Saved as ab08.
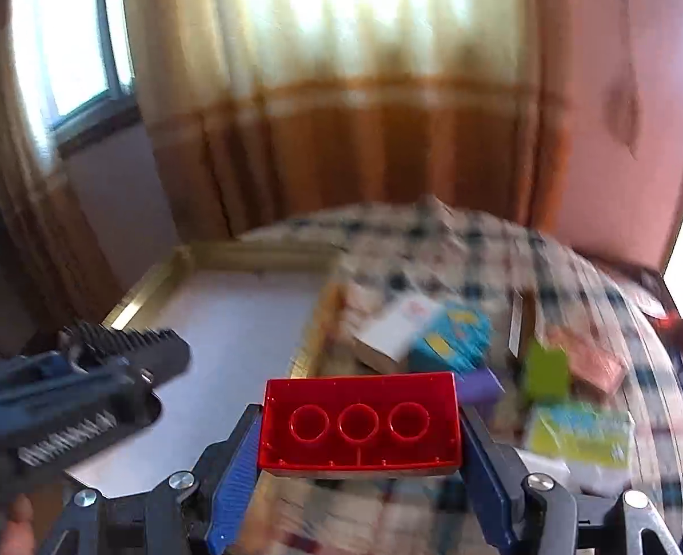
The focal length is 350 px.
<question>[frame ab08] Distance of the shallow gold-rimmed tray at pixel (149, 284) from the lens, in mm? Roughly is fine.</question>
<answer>331mm</answer>
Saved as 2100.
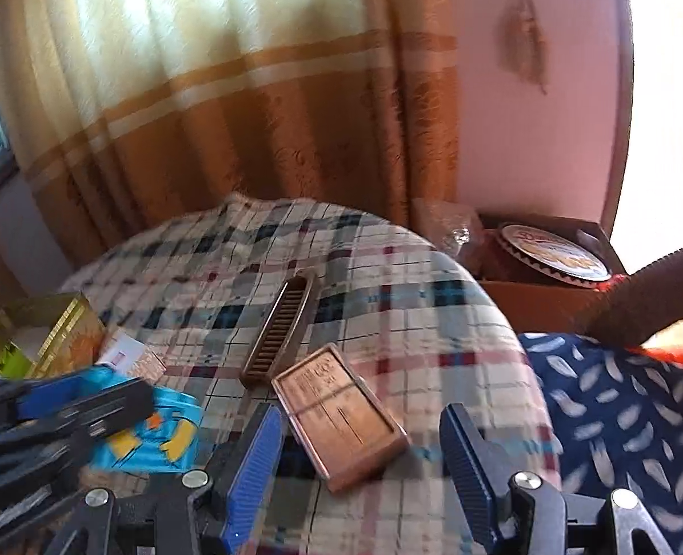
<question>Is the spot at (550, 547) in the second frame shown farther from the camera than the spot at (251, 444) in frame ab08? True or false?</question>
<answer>false</answer>
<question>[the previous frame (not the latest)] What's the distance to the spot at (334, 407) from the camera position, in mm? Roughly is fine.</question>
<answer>105mm</answer>
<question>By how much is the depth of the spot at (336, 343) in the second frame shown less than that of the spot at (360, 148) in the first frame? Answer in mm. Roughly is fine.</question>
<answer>471mm</answer>
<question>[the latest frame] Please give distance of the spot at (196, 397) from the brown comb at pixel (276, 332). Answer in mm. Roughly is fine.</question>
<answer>68mm</answer>
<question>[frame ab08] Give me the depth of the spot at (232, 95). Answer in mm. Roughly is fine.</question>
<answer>668mm</answer>
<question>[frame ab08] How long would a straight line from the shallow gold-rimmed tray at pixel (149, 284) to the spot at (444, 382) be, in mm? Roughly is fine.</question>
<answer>328mm</answer>
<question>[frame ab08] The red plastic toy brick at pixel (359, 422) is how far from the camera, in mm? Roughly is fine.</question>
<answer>101mm</answer>
